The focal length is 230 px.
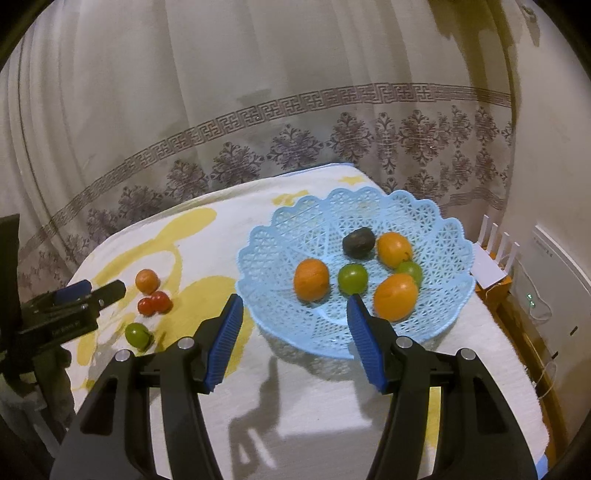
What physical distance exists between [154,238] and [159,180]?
20.4 centimetres

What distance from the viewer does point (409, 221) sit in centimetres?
23.9

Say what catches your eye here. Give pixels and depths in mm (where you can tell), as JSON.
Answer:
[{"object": "plain cream wall", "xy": [546, 147]}, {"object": "long cream curtain", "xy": [259, 74], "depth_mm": 430}]

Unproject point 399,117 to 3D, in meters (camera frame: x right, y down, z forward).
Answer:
(0.261, -0.306, 0.453)

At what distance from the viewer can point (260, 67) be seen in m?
0.421

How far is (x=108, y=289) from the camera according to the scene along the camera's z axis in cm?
15.3

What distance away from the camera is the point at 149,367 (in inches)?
2.49

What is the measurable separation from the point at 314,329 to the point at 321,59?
573 millimetres

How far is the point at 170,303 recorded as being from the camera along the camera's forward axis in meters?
0.265

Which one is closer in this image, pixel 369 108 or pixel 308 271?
pixel 308 271

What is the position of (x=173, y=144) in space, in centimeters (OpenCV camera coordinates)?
(-31.8, -26.1, 50.2)

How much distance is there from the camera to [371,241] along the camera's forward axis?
235mm

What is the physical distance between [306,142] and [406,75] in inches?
12.58

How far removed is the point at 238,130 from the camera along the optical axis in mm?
508

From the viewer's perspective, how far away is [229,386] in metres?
0.168

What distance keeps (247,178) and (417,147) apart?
1.519 feet

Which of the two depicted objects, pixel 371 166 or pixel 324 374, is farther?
pixel 371 166

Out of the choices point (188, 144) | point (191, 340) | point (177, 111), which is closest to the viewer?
point (191, 340)
